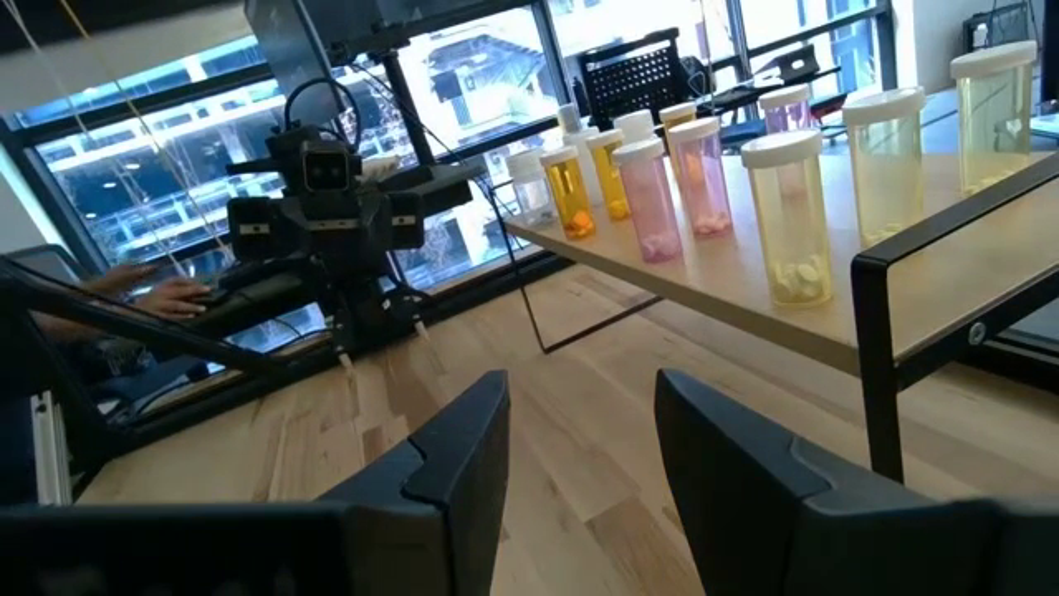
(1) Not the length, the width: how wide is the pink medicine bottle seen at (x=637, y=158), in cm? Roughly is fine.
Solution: I'd say 2 cm.
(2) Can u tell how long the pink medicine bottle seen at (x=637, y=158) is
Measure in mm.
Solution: Roughly 65 mm.
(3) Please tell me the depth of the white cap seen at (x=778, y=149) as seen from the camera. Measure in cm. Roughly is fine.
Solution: The camera is 19 cm from the white cap seen at (x=778, y=149).
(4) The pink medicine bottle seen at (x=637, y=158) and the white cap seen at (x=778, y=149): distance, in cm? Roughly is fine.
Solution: Approximately 9 cm.
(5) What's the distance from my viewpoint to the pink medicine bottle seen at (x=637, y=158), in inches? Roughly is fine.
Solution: Around 11 in.
